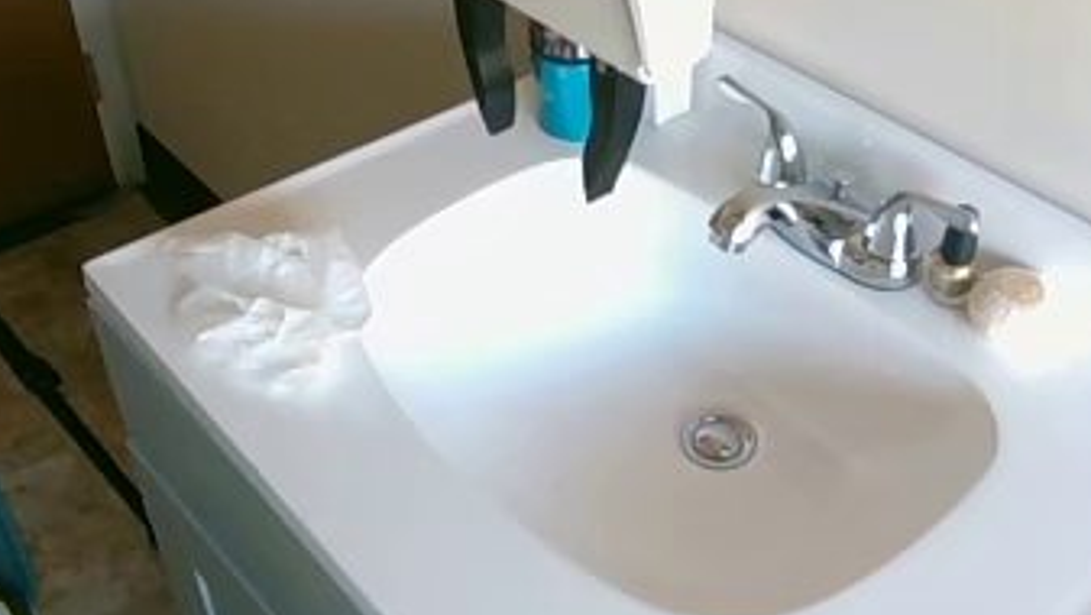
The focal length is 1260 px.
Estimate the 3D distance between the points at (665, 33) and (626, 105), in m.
0.075
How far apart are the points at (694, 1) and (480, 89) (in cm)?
18.0
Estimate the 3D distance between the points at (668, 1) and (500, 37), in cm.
15.8
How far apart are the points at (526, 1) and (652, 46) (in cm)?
9.3
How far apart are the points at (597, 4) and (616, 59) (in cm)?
2.7
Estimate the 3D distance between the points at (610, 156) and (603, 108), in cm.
3.4
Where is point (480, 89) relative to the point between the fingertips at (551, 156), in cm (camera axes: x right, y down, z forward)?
-4.0, -3.7, 0.8
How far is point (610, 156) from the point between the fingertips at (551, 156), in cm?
6.0
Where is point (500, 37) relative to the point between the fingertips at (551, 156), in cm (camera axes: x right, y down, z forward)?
-2.7, -6.4, -0.9
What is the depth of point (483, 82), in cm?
68.6
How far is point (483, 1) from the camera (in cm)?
65.6
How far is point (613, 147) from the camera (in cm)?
63.2
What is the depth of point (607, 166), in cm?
63.8
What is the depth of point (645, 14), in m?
0.543
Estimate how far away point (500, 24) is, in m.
0.671
